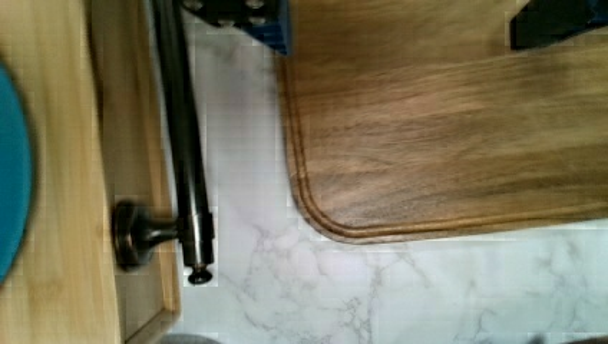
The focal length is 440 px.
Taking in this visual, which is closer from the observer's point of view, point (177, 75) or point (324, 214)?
point (177, 75)

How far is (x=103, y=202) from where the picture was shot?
26.5 centimetres

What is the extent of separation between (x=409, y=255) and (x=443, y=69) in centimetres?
16.8

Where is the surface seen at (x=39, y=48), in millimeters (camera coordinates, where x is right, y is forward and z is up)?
(-166, 270, 73)

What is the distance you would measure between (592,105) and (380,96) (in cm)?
18.6

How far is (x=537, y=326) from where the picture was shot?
1.307 feet

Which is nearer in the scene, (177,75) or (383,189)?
(177,75)

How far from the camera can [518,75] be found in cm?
38.8

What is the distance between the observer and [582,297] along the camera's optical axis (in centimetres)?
39.9

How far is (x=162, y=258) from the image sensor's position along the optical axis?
36.9 centimetres

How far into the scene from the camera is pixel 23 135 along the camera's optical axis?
0.249m

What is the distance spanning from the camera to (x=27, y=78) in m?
0.269

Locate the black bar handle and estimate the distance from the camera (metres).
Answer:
(182, 135), 0.310 metres

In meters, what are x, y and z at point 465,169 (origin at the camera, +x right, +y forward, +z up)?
(0.134, 0.385, -0.002)

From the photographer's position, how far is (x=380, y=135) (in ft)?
1.271

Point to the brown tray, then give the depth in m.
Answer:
(445, 135), 0.386 m

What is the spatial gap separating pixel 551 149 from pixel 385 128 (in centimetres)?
14.5

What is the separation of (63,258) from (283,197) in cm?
18.4

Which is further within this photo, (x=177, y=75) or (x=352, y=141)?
(x=352, y=141)
